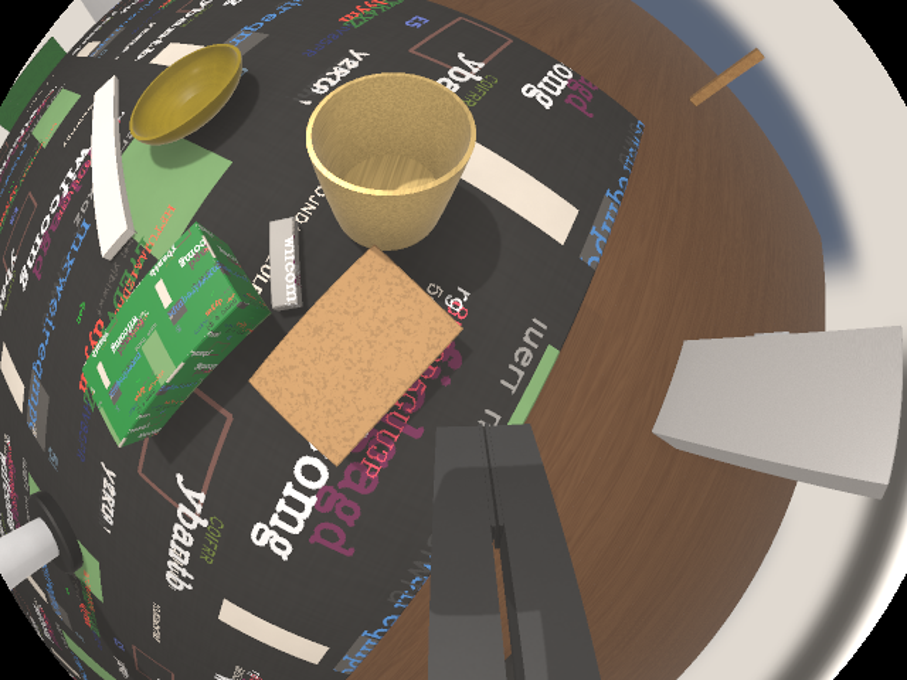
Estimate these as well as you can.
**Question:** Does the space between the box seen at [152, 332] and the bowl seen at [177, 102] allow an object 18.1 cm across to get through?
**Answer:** nope

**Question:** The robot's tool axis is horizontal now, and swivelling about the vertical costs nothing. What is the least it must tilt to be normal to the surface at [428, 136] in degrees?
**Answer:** about 2 degrees

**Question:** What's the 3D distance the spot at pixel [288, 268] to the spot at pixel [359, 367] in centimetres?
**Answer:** about 6.8 cm

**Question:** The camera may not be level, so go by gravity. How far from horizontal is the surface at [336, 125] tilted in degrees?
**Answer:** about 89 degrees

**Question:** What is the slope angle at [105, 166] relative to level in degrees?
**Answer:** about 0 degrees

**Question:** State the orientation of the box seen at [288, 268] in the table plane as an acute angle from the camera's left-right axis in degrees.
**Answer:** about 81 degrees

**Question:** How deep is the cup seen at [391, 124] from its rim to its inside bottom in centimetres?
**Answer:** about 6.5 cm

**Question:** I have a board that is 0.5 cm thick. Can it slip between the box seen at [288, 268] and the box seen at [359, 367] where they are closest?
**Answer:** yep

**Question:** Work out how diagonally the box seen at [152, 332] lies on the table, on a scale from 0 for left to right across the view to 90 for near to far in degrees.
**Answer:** about 40 degrees

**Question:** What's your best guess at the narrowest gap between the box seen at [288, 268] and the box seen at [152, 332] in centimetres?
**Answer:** about 0.4 cm

